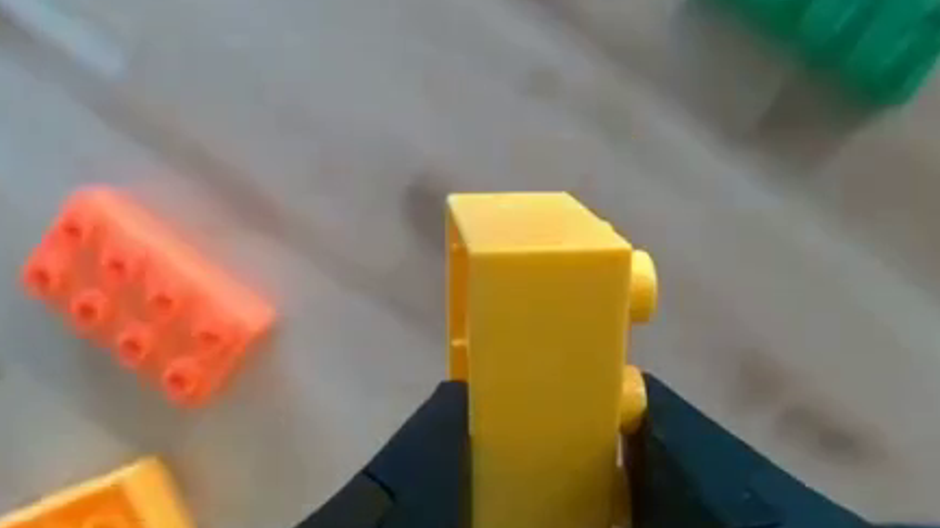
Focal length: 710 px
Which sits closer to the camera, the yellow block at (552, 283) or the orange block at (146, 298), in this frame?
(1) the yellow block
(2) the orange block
1
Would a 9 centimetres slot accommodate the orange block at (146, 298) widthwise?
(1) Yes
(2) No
1
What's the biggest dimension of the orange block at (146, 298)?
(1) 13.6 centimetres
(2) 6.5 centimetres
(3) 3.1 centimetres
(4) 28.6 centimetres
2
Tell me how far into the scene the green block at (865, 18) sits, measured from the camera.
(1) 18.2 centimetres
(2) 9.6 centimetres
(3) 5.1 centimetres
1
